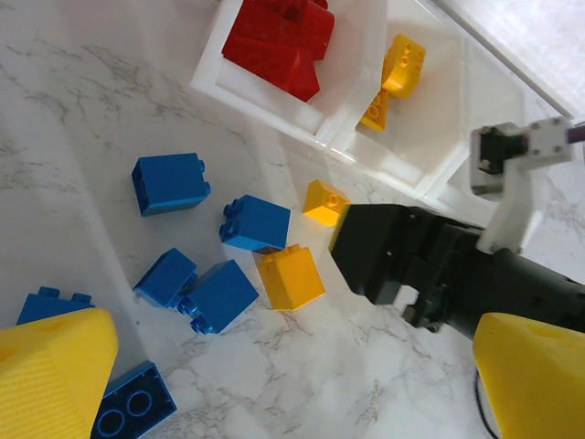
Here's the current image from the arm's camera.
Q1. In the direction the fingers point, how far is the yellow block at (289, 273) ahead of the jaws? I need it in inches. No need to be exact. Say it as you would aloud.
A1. Five inches.

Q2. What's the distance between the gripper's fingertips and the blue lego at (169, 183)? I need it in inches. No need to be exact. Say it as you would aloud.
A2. Six inches.

